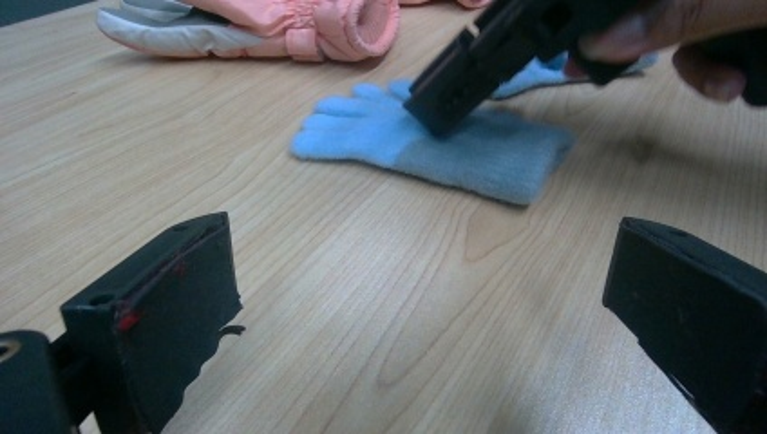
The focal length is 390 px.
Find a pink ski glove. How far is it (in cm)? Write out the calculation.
Pixel: (310, 31)
Edges: (102, 30), (397, 30)
Size in the image = 397 − 102 = 295 px
Actual size ≈ 20.7 cm
Depth = focal length × actual size / size in the image = 390 × 20.7 / 295 = 27.4 cm
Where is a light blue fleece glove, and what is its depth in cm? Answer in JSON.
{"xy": [501, 152], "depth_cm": 18.2}
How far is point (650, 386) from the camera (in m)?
0.119
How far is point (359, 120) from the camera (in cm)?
21.0
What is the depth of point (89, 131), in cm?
22.9
